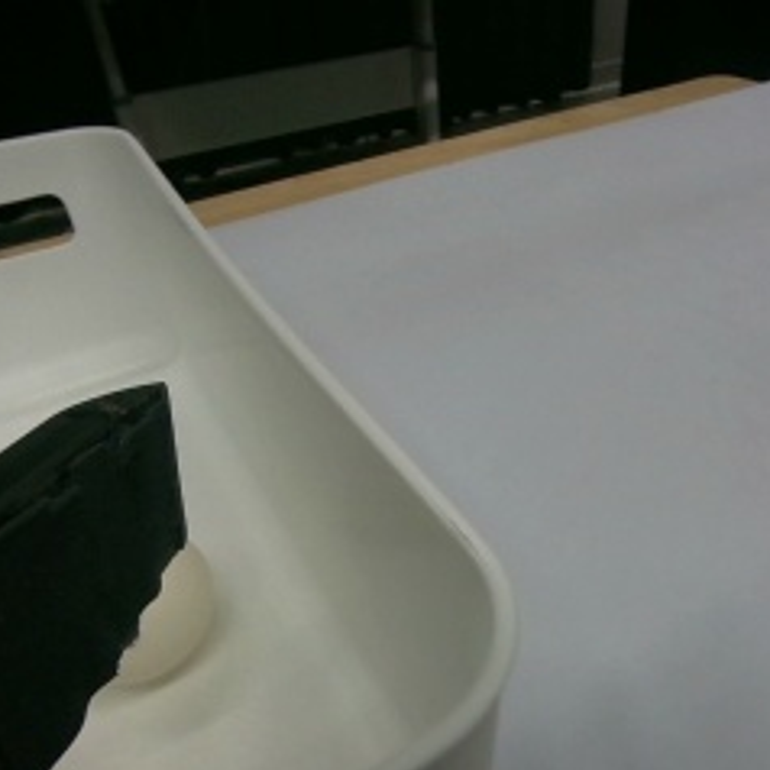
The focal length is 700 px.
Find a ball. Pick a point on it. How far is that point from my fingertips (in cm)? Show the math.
Where the fingertips would meet: pixel (519, 435), depth ≈ 11.4 cm
Ball: pixel (169, 622), depth ≈ 17.4 cm
Ahead = object depth - fingertip depth = 17.4 - 11.4 = 6.0 cm
Right of the fingertips ≈ -8.2 cm
Down from the fingertips ≈ 5.1 cm
Total distance = sqrt(ahead^2 + right^2 + down^2) = sqrt(6.0^2 + (-8.2)^2 + 5.1^2) = 11.4 cm
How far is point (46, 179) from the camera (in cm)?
26.7
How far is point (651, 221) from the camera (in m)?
0.408
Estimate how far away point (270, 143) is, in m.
1.735
